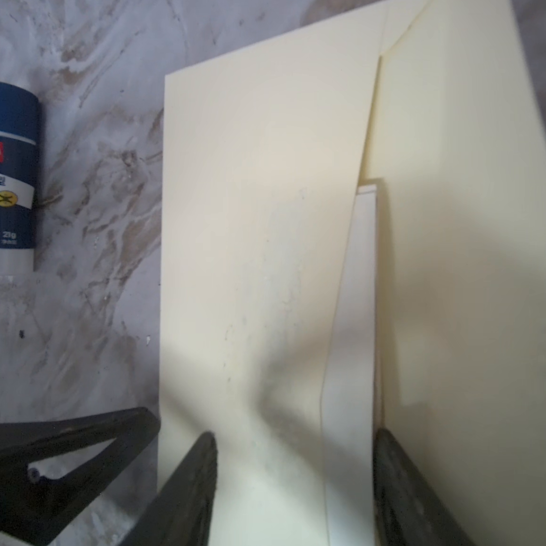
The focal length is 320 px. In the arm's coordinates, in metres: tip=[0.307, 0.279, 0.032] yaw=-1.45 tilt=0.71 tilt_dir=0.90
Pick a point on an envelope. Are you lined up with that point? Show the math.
Envelope: at (388, 98)
Going straight down, the gripper lands at: (311, 428)
Gap right in the picture ≈ 0.027 m
Gap up in the picture ≈ 0.096 m
Picture right, in the arm's axes = (cos(yaw), sin(yaw)) = (cos(-1.45), sin(-1.45)) = (0.121, -0.993)
Picture up, in the arm's axes = (-sin(yaw), cos(yaw)) = (0.993, 0.121)
Move = gap right · picture right + gap up · picture up = 0.027 · (0.121, -0.993) + 0.096 · (0.993, 0.121) = (0.099, -0.015) m
Target = tip + move = (0.307, 0.279) + (0.099, -0.015) = (0.406, 0.264) m
Distance to move = √(0.099² + (-0.015)²) = 0.100 m
Lined up (within 0.02 m)? 0.100 ≥ 0.02, so no
